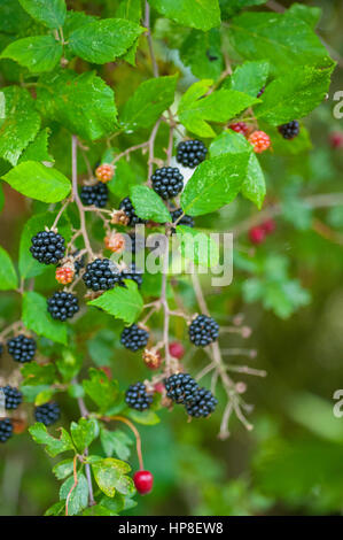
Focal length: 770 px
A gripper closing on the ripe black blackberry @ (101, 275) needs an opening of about 1.8 centimetres.
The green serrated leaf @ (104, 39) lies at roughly 37.0 centimetres from the camera.
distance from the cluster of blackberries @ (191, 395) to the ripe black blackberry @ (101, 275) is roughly 7.7 centimetres
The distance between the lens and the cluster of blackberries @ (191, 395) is 39.1 centimetres.
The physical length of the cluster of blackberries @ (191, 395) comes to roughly 2.8 centimetres.
